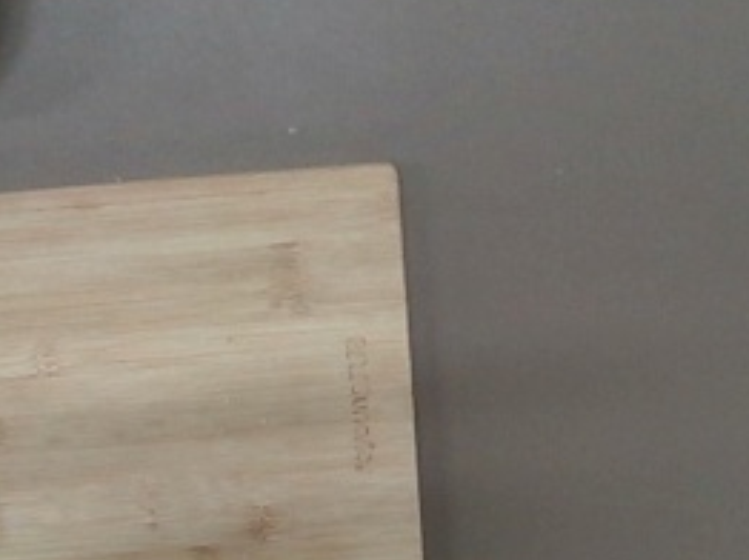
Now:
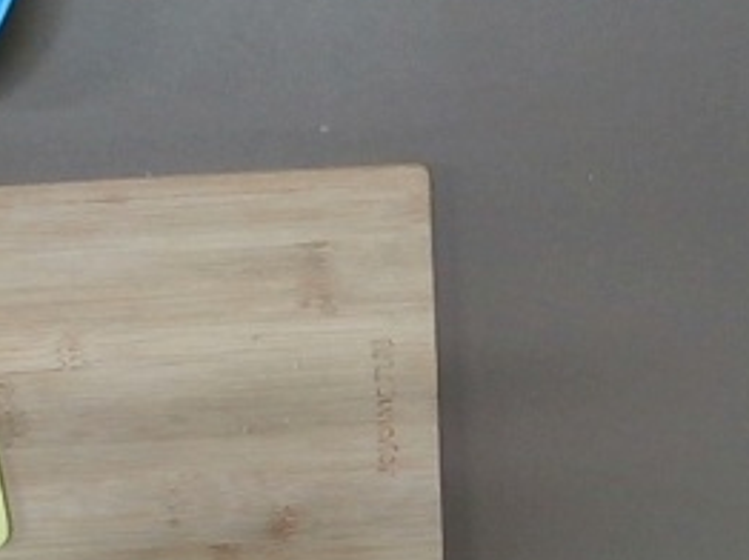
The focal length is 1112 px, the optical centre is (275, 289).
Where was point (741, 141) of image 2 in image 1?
[709, 131]
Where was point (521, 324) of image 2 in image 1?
[494, 319]
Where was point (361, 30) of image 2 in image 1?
[326, 30]
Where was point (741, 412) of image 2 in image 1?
[717, 402]
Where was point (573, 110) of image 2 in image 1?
[539, 104]
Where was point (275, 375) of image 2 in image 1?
[250, 376]
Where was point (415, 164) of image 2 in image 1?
[383, 162]
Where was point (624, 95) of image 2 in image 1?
[590, 89]
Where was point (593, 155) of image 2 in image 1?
[560, 149]
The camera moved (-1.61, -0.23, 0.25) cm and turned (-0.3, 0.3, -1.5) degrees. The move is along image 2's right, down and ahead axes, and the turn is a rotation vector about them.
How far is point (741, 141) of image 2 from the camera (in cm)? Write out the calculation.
Same point in image 1: (709, 131)
Lens distortion: small
Without the rotation = (709, 131) rotated by (0.3, -0.3, 1.5) degrees = (707, 137)
Disparity in x = 707 - 741 = -34 px
Pixels from centre = 707 - 275 = 432 px
Depth = (focal length · move right - pixels from centre · move ahead) / disparity = (1112 · (-1.61) - 432 · 0.25) / (-34) = (-1790.32 - 108) / (-34) = -1898.32 / (-34) = 55.8 cm
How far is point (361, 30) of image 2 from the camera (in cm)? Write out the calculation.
Same point in image 1: (326, 30)
Lens distortion: small
Without the rotation = (326, 30) rotated by (0.3, -0.3, 1.5) degrees = (327, 25)
Disparity in x = 327 - 361 = -34 px
Pixels from centre = 327 - 275 = 52 px
Depth = (focal length · move right - pixels from centre · move ahead) / disparity = (1112 · (-1.61) - 52 · 0.25) / (-34) = (-1790.32 - 13) / (-34) = -1803.32 / (-34) = 53.0 cm
